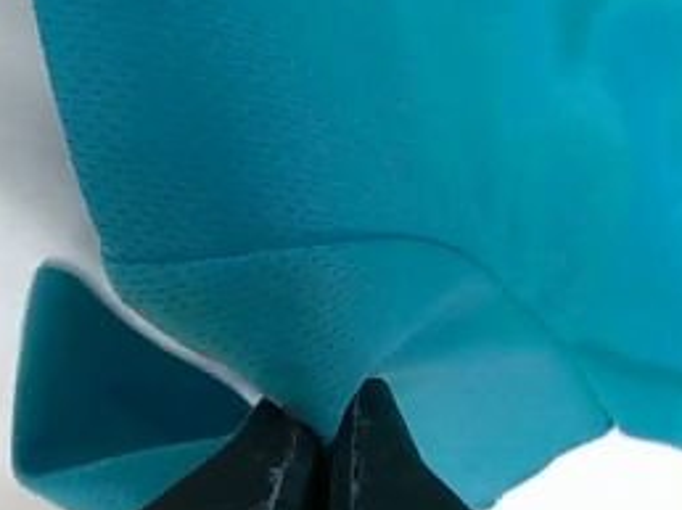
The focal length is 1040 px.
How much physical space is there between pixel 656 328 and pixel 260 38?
155 millimetres

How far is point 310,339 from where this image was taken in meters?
0.139

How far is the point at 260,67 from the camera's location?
0.558 feet

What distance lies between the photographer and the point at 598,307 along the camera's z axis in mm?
267

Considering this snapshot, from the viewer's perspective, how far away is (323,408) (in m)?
0.124

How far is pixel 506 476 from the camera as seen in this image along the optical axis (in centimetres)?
28.0

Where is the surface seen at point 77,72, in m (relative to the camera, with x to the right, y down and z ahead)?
(-0.039, -0.027, 0.156)

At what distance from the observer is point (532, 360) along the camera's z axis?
26.0 cm

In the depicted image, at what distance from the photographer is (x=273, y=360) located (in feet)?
0.444

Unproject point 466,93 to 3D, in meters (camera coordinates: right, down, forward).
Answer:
(0.027, -0.034, 0.223)

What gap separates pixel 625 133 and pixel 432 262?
6.2 cm

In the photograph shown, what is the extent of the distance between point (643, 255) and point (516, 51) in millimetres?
69

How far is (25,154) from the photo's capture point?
0.204 metres

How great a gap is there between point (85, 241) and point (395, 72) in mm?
73

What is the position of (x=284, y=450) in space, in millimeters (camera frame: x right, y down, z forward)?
(-6, 20, 109)

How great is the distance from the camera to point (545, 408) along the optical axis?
0.274 metres
